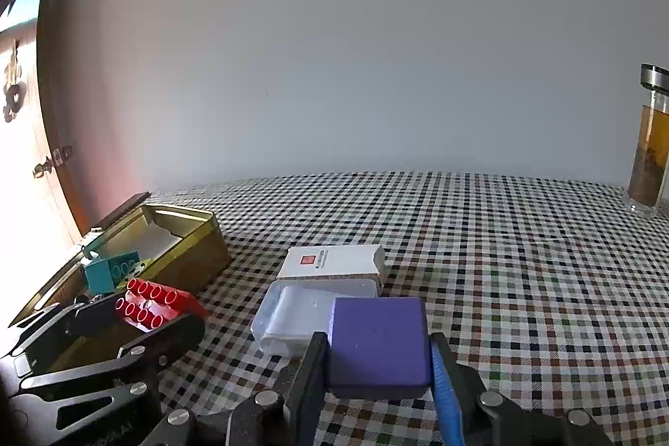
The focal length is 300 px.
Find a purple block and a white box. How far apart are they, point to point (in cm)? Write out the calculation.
Purple block: pixel (379, 349), depth: about 10.7 cm
White box: pixel (363, 260), depth: about 21.9 cm
Gap in the image plane: about 3.5 cm
Depth gap = 21.9 - 10.7 = 11.2 cm
Straight-line distance = sqrt(gap in the image plane^2 + depth gap^2) = sqrt(3.5^2 + 11.2^2) = 11.7 cm
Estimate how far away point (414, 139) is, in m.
0.412
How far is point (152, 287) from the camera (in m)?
0.134
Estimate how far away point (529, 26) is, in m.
0.274
